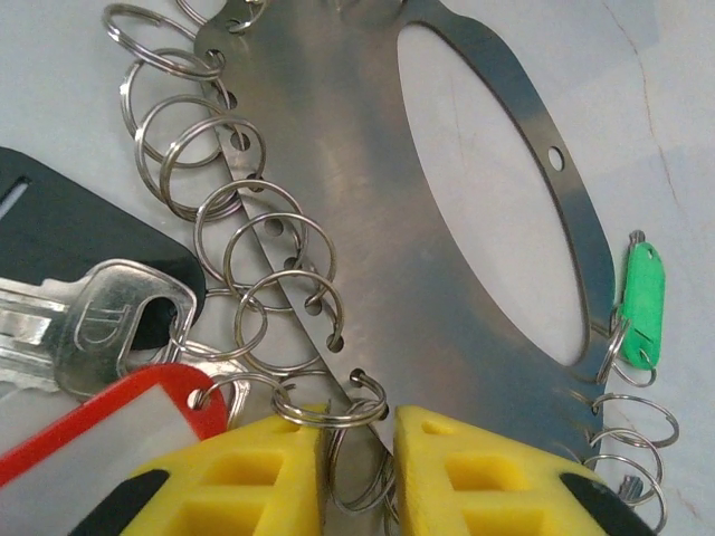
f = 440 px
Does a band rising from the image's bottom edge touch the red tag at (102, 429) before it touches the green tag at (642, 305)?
yes
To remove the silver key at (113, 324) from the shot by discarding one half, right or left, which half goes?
left
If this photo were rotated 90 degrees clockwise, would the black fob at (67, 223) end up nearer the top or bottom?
top
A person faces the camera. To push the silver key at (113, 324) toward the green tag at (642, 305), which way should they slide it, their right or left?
left
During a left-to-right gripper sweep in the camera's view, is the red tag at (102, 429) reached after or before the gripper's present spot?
before
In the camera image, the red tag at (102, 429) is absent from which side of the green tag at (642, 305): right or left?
right
